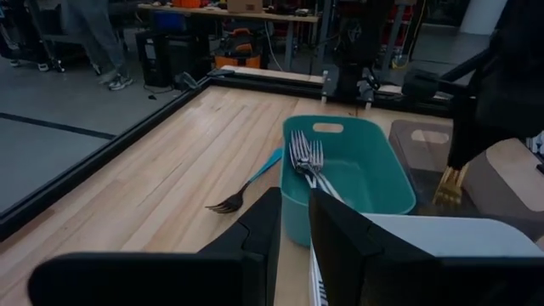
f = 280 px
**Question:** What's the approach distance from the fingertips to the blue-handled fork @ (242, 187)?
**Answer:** around 270 mm

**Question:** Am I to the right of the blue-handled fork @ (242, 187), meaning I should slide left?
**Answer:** yes

